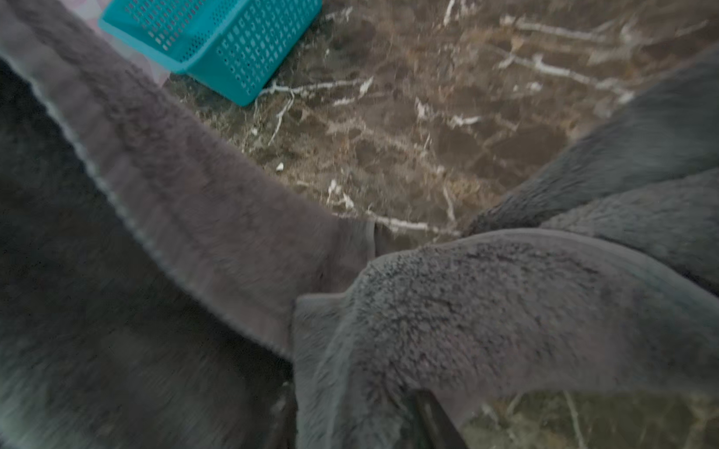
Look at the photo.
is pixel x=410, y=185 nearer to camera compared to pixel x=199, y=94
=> Yes.
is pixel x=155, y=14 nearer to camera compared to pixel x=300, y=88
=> No.
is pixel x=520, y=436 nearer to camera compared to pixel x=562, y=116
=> Yes.
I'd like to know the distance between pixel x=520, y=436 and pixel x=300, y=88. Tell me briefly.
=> Straight line: 0.43 m.
